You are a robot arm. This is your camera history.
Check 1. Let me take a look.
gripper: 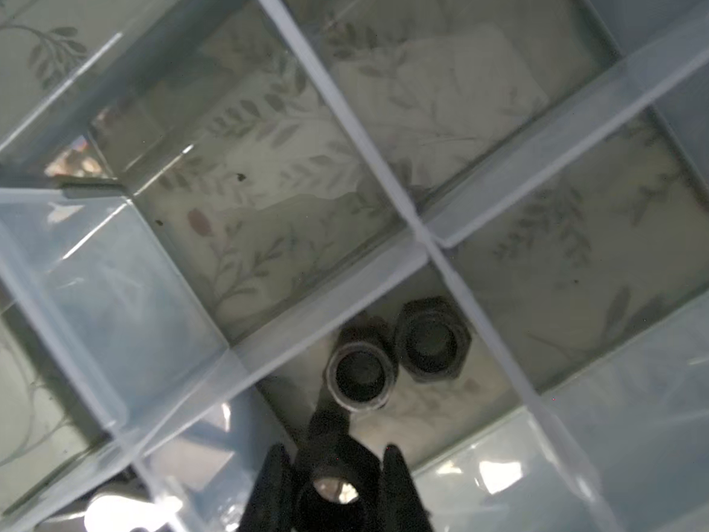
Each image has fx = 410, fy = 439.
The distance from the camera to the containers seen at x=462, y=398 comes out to 13.7 centimeters.
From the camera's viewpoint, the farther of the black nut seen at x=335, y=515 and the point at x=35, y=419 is the point at x=35, y=419.
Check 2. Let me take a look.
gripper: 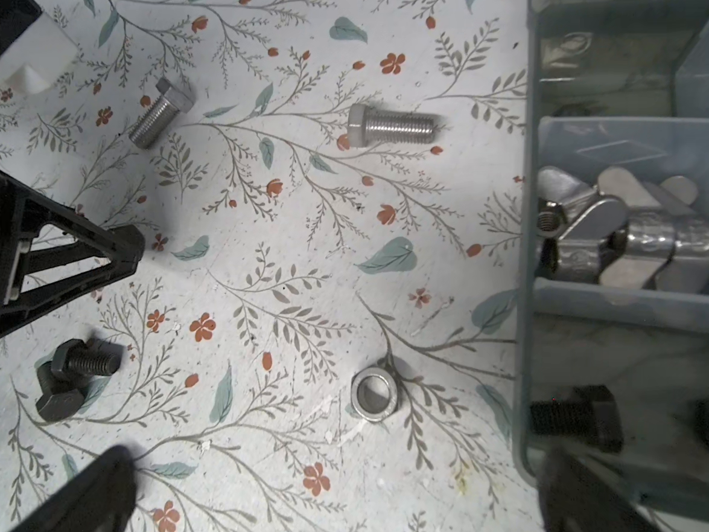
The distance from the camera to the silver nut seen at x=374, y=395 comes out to 21.1 centimeters.
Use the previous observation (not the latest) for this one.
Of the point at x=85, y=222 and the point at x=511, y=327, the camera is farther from the point at x=511, y=327.
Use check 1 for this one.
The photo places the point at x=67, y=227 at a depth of 10.1 centimeters.
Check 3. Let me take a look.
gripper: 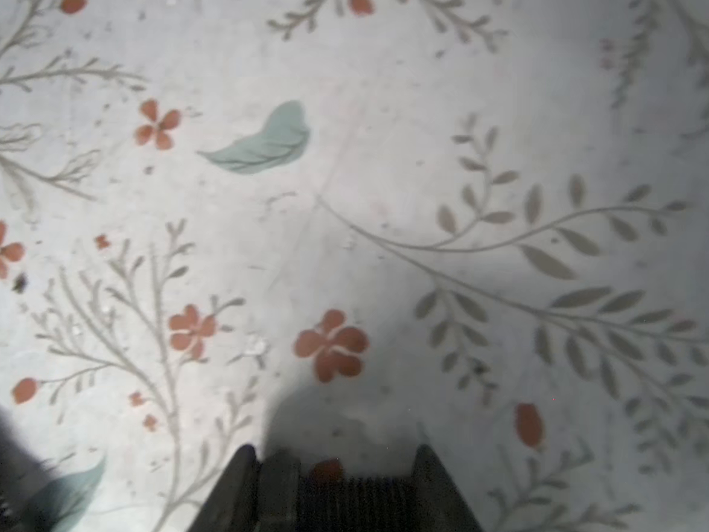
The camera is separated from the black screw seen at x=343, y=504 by 9.0 centimeters.
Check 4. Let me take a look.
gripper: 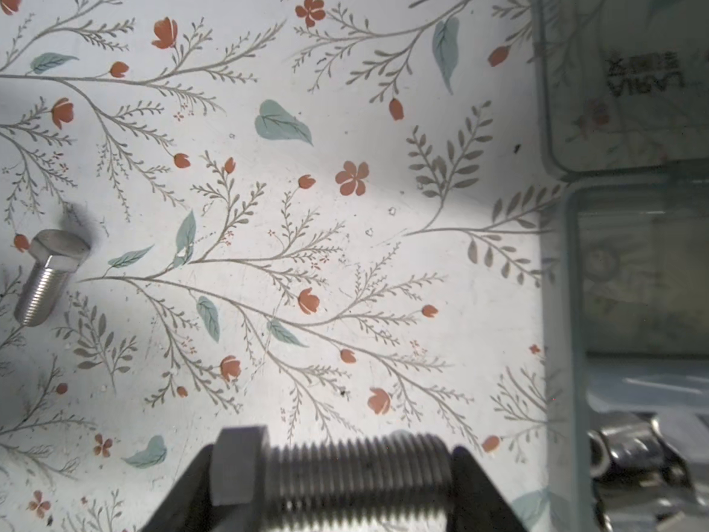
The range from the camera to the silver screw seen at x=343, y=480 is 8.4 centimeters.
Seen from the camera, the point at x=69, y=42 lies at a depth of 21.6 centimeters.
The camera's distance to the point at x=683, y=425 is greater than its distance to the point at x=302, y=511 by 6.5 centimeters.
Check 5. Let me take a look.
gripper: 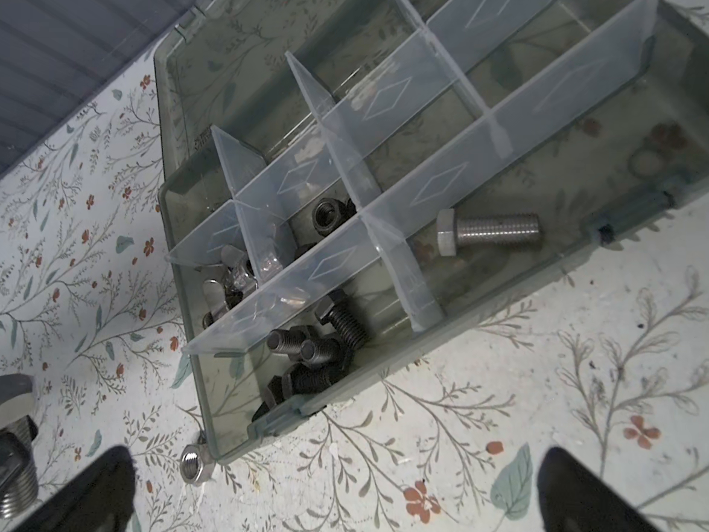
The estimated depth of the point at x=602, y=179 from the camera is 20.6 centimeters.
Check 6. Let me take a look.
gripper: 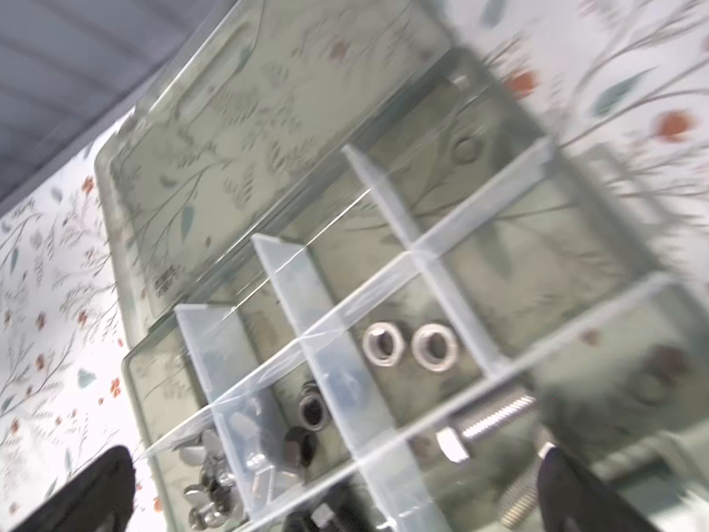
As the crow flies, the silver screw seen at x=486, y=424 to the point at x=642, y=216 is 12.3 centimeters.
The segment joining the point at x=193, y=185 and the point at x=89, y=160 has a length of 16.1 centimeters.
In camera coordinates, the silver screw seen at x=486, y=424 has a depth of 21.5 centimeters.
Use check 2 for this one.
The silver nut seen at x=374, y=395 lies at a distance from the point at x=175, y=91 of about 23.3 centimeters.
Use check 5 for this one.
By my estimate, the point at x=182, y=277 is 28.8 centimeters from the camera.
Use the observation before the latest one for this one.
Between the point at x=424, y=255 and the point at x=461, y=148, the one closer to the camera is the point at x=461, y=148.
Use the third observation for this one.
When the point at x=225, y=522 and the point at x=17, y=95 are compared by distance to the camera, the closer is the point at x=225, y=522.
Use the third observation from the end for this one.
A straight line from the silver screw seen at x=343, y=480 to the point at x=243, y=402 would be 14.1 centimeters long.
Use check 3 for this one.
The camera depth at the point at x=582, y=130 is 9.2 centimeters.
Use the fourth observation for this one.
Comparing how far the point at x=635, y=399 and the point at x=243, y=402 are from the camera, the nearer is the point at x=635, y=399.
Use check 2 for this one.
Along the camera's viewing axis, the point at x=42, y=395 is 24.0 centimeters out.
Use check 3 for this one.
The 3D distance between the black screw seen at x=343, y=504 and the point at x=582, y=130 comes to 9.3 centimeters.
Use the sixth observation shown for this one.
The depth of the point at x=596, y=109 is 21.3 centimeters.
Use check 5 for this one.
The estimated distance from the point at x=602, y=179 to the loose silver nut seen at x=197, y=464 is 30.8 centimeters.
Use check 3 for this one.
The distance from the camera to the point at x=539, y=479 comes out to 9.9 centimeters.
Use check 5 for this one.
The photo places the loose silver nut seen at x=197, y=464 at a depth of 29.8 centimeters.
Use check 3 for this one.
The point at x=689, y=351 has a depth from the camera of 9.4 centimeters.
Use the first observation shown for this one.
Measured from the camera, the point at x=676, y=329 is 12.1 centimeters away.
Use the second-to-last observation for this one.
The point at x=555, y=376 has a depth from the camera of 20.5 centimeters.
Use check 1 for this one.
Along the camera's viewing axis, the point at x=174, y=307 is 12.3 centimeters out.
